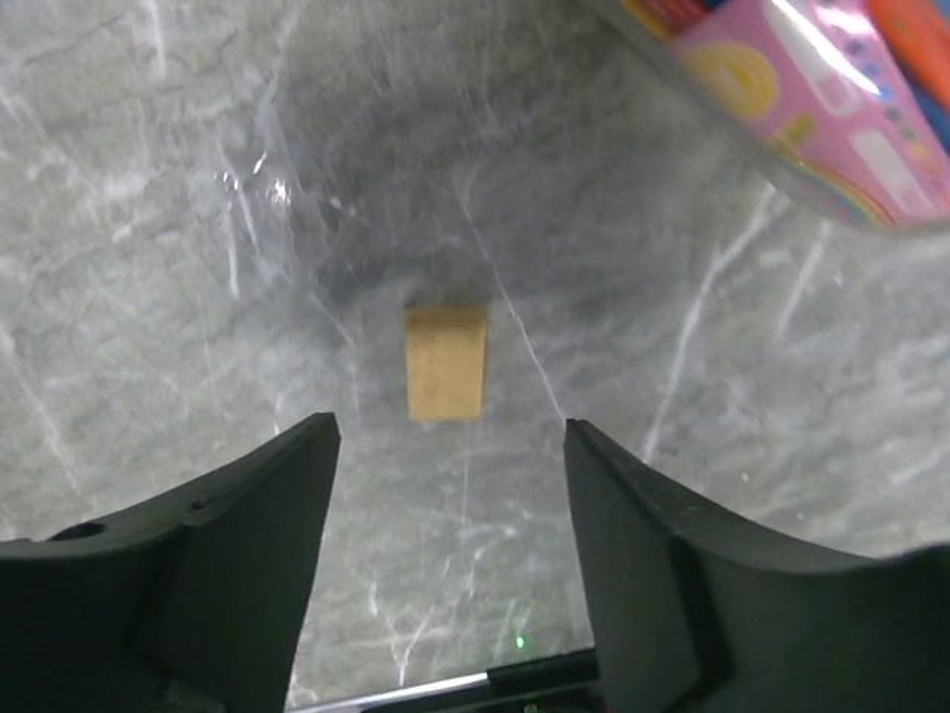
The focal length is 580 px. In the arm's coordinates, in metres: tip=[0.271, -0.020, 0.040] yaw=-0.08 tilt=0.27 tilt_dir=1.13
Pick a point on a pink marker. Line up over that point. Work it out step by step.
Pink marker: pixel (809, 127)
Spot straight below the gripper: (446, 382)
Offset right in the picture ≈ 0.064 m
Offset up in the picture ≈ 0.075 m
Picture right, in the arm's axes = (cos(yaw), sin(yaw)) = (cos(-0.08), sin(-0.08)) = (0.997, -0.080)
Picture up, in the arm's axes = (-sin(yaw), cos(yaw)) = (0.080, 0.997)
Move = offset right × picture right + offset up × picture up = 0.064 × (0.997, -0.080) + 0.075 × (0.080, 0.997) = (0.070, 0.070) m
New position = tip + move = (0.271, -0.020) + (0.070, 0.070) = (0.341, 0.050) m
Distance to move = √(0.070² + 0.070²) = 0.099 m
Lined up before the move (within 0.02 m)? 0.099 ≥ 0.02, so no
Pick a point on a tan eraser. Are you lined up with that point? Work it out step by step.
Tan eraser: pixel (446, 360)
Spot straight below the gripper: (446, 382)
Offset right in the picture ≈ -0.001 m
Offset up in the picture ≈ 0.008 m
Picture right, in the arm's axes = (cos(yaw), sin(yaw)) = (cos(-0.08), sin(-0.08)) = (0.997, -0.080)
Picture up, in the arm's axes = (-sin(yaw), cos(yaw)) = (0.080, 0.997)
Move = offset right × picture right + offset up × picture up = -0.001 × (0.997, -0.080) + 0.008 × (0.080, 0.997) = (0.000, 0.008) m
New position = tip + move = (0.271, -0.020) + (0.000, 0.008) = (0.271, -0.012) m
Distance to move = √(0.000² + 0.008²) = 0.008 m
Lined up (within 0.02 m)? 0.008 < 0.02, so yes
